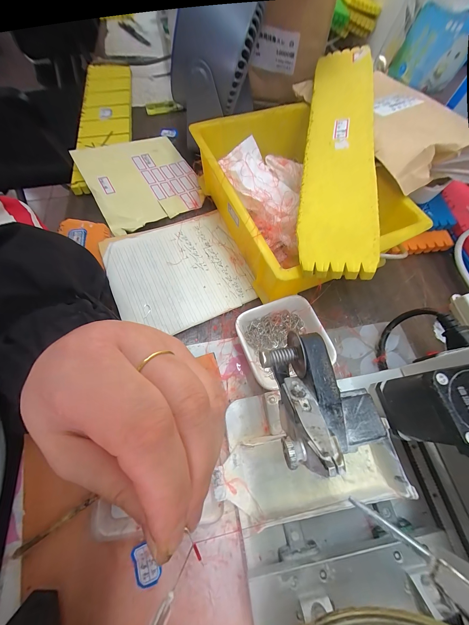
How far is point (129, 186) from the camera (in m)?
0.333
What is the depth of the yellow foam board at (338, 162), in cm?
24.4
